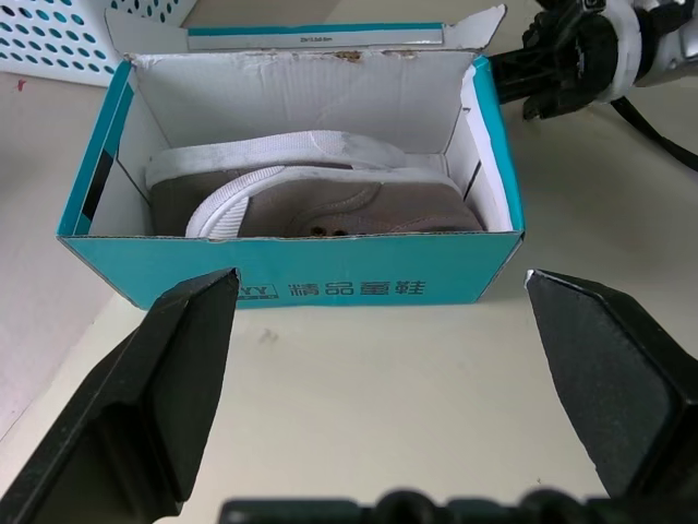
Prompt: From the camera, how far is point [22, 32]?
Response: Roughly 33 cm.

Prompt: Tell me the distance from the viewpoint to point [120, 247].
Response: Estimated at 20 cm.

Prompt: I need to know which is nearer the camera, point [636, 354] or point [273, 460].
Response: The closer one is point [636, 354].

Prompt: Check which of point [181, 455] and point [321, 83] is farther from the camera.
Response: I'd go with point [321, 83].

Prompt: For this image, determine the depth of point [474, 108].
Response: Approximately 24 cm.

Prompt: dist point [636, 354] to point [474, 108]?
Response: Around 21 cm.

